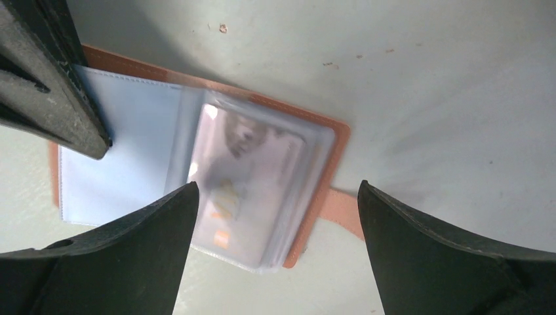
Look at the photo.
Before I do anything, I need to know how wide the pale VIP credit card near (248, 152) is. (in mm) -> 54
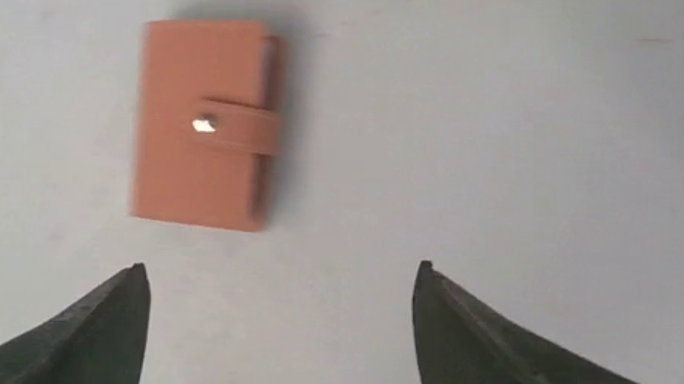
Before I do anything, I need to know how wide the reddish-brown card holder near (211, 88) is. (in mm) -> 75
